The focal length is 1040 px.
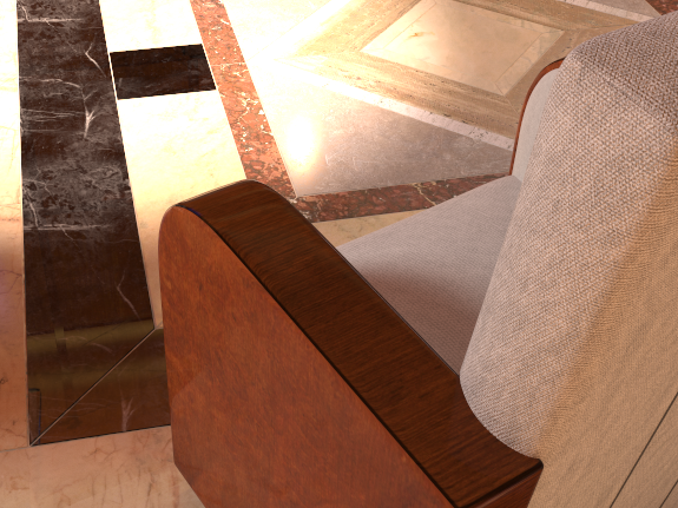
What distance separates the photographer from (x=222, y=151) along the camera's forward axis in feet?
7.58

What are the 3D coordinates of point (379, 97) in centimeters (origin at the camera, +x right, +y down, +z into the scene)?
(10, -38, 251)

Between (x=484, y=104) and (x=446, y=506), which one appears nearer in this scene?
(x=446, y=506)

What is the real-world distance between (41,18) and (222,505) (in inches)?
69.3

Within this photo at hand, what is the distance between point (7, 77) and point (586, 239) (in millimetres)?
2049

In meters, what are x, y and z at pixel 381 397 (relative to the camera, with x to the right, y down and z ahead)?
(0.04, 0.13, 0.99)

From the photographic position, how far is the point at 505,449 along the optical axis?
3.17 ft

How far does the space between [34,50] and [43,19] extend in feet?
0.56

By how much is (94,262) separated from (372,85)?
89 cm

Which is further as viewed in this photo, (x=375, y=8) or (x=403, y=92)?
(x=375, y=8)

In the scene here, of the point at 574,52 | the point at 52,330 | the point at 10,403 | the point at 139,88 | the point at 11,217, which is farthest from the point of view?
the point at 139,88

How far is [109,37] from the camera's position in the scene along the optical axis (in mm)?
2695

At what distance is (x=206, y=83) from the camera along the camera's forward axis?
254 cm

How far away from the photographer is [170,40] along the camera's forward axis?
2.69 metres

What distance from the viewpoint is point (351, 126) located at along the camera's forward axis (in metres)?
2.41

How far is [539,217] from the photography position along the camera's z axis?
82 centimetres

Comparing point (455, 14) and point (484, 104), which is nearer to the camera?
point (484, 104)

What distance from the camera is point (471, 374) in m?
0.98

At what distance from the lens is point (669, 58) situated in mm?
734

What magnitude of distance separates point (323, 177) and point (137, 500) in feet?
2.95

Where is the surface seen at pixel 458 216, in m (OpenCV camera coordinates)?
(0.17, -0.06, 1.55)

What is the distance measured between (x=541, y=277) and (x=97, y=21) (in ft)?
7.16

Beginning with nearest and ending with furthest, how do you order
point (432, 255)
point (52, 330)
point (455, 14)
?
point (432, 255), point (52, 330), point (455, 14)
